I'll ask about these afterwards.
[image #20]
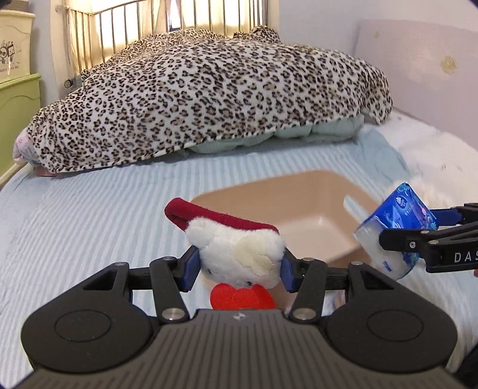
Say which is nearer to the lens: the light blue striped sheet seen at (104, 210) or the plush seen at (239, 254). the plush
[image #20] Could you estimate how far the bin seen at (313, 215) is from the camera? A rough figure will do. 0.46 metres
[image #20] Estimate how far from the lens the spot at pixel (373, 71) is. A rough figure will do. 0.63 metres
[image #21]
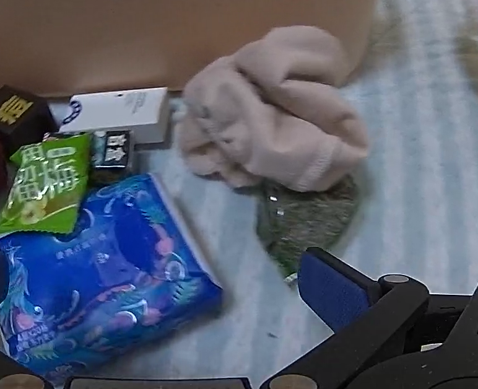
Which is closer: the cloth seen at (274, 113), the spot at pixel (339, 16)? the cloth seen at (274, 113)
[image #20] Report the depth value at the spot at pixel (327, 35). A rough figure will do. 1.06 metres
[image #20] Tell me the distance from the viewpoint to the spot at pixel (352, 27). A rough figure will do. 1.01 metres
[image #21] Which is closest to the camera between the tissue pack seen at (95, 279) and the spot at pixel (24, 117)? the tissue pack seen at (95, 279)
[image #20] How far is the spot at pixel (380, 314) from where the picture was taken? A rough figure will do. 0.05 metres
